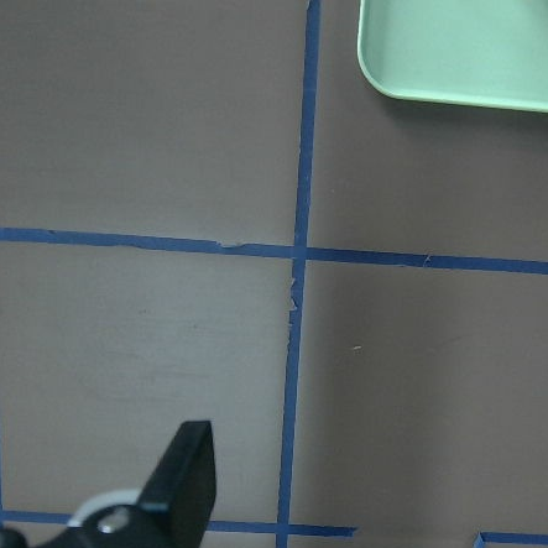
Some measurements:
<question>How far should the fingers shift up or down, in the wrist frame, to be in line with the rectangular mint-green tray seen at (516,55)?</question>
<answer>Up 15.5 cm</answer>
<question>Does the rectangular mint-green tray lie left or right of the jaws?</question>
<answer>Right</answer>
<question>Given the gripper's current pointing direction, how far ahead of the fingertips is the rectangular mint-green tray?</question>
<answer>30.0 cm</answer>
